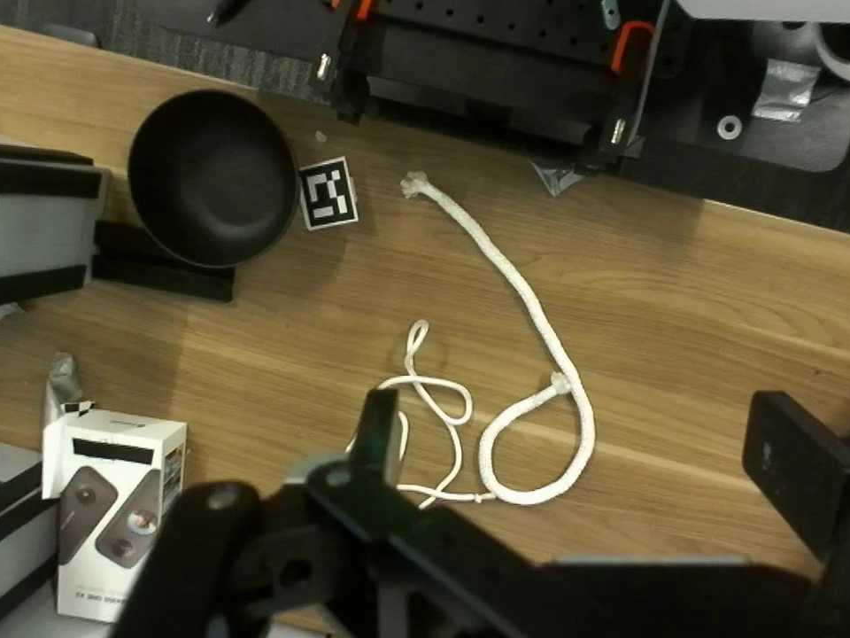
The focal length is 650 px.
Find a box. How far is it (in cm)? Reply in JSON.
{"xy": [113, 453], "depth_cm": 71.2}
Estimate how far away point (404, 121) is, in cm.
66.9
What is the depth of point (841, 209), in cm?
133.6
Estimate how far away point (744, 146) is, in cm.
53.7
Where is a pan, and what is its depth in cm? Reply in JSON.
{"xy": [212, 167], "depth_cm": 69.5}
